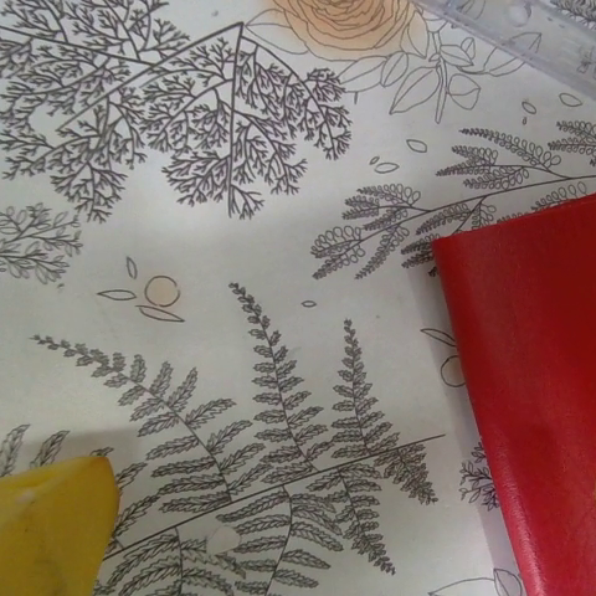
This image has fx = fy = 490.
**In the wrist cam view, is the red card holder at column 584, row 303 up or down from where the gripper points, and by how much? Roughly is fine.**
Go 20 millimetres up.

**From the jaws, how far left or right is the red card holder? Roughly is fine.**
It comes to 55 millimetres to the right.

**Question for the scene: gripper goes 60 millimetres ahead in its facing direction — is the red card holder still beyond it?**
no

